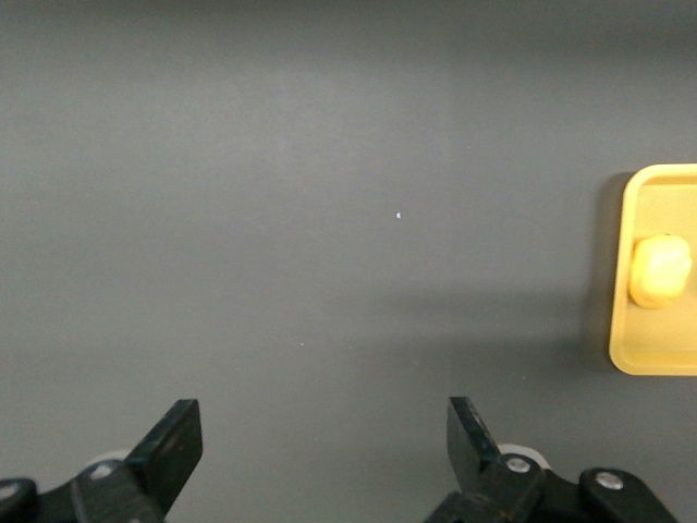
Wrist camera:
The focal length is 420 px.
Input: How far does the spot at pixel (x=219, y=331) lie from the point of view of this shot, in millimeters? Reply in plain English.
Output: 591 millimetres, roughly.
Input: Guess how far the spot at pixel (x=631, y=226) is from the lens. Measure in millimeters. Reply in plain English.
Output: I'd say 503 millimetres.
Input: How far away from the viewer does the potato at (x=660, y=271) sit, in millimeters? Reply in plain English.
Output: The camera is 488 millimetres from the potato at (x=660, y=271).
Input: Estimate the distance from the camera to the spot at pixel (x=146, y=67). Measure in millimeters. Reply in plain English.
Output: About 534 millimetres.
Input: Can you tell how far the spot at pixel (x=548, y=24) is from the camera, in millimeters? Reply in plain English.
Output: I'd estimate 497 millimetres.
Input: Does the spot at pixel (x=675, y=78) fall at a range of less than 400 millimetres from the camera? Reply YES or NO.
Output: NO
Input: How far is the spot at pixel (x=624, y=94) located from the potato at (x=660, y=271), in millimeters? Reply in plain English.
Output: It comes to 217 millimetres.
